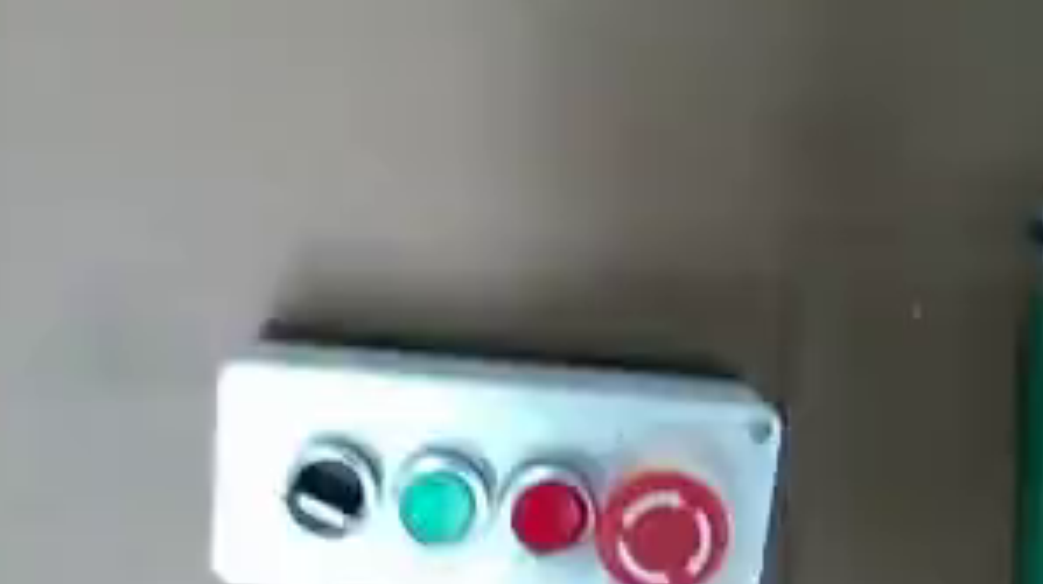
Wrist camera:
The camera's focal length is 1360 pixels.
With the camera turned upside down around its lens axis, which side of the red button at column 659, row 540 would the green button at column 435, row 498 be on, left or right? right
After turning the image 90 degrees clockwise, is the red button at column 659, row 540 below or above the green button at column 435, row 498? below
